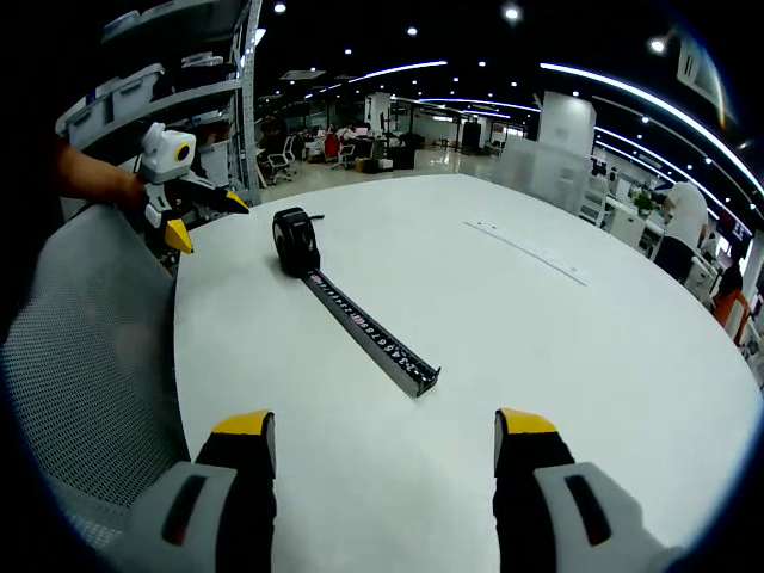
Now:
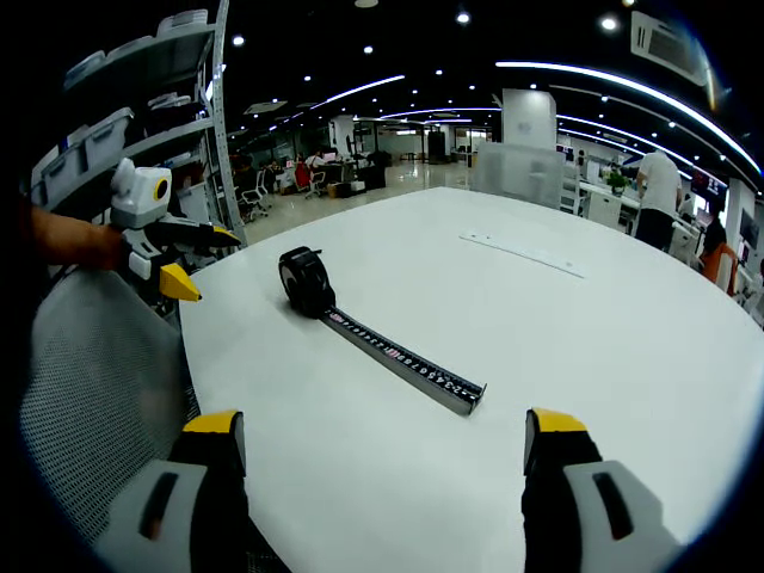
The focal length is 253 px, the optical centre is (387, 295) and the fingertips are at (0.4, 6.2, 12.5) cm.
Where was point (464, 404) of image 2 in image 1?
[414, 384]
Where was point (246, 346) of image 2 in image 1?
[229, 296]
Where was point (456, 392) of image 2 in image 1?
[408, 369]
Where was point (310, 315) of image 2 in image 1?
[293, 274]
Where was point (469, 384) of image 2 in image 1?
[424, 365]
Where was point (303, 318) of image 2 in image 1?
[287, 276]
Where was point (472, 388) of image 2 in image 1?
[426, 369]
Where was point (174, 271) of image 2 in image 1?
[177, 226]
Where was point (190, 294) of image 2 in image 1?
[185, 247]
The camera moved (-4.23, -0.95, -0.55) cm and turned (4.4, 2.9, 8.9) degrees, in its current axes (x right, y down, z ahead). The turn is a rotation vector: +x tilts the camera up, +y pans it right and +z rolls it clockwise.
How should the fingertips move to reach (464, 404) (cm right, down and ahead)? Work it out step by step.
Same point in image 1: (414, 384)
Lens distortion: too large to triangulate
Estimated depth ≈ 19.8 cm
Right of the camera ≈ 6.8 cm
Down from the camera ≈ 9.4 cm
From the fingertips = (right, down, depth) − fingertips = (6.8, 9.4, 19.8) − (0.4, 6.2, 12.5) = (6.4, 3.2, 7.3) cm
Between the fingers? no
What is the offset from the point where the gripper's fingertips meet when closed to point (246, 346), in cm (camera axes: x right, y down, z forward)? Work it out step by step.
Same point in image 1: (229, 296)
Lens distortion: too large to triangulate
Estimated depth ≈ 29.2 cm
Right of the camera ≈ -18.5 cm
Down from the camera ≈ 6.7 cm
From the fingertips = (right, down, depth) − fingertips = (-18.5, 6.7, 29.2) − (0.4, 6.2, 12.5) = (-18.9, 0.5, 16.7) cm
Between the fingers? no
